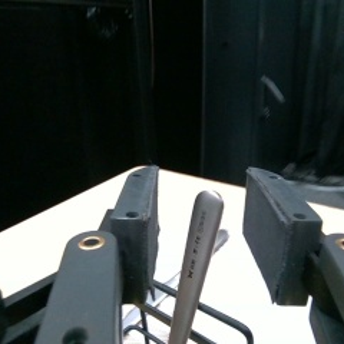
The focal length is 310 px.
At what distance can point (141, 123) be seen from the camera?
153.7 centimetres

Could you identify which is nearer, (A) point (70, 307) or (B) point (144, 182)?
(A) point (70, 307)

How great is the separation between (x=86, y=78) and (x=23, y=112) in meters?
0.326

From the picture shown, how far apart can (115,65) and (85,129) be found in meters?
0.340

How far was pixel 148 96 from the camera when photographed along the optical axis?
1.507m

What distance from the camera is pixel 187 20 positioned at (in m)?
1.346

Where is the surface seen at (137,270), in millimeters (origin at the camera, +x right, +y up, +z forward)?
(-8, -23, 74)

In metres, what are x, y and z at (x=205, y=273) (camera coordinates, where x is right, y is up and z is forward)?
(0.014, -0.043, 0.131)

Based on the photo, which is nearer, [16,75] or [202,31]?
[16,75]

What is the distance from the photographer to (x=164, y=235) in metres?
0.447

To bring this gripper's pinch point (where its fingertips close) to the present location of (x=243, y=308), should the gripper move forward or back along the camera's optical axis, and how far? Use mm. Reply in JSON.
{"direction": "forward", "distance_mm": 197}

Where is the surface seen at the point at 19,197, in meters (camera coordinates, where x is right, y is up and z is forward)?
(-0.594, -0.097, 1.215)

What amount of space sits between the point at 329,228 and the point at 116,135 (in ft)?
4.106

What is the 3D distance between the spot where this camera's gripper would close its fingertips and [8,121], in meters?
1.197

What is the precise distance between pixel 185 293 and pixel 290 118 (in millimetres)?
1955

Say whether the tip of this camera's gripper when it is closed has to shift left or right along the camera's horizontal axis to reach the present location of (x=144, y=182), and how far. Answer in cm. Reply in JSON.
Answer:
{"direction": "left", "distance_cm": 1.8}

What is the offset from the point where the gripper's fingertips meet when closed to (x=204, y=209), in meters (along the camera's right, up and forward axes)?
(0.003, -0.009, 0.015)

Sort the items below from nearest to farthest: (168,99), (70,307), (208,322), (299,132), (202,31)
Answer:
(70,307), (208,322), (202,31), (168,99), (299,132)

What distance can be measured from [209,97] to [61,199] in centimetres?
82.3

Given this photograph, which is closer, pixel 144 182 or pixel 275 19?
pixel 144 182

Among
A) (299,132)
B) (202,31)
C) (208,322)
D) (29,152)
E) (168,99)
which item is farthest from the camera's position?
(299,132)

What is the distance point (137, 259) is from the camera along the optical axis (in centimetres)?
7.4

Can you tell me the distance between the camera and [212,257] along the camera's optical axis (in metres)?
0.394

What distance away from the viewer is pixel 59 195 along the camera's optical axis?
1360 millimetres

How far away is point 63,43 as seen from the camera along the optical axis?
4.091ft

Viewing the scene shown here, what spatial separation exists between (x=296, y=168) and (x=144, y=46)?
1285mm

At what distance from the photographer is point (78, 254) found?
0.064 m
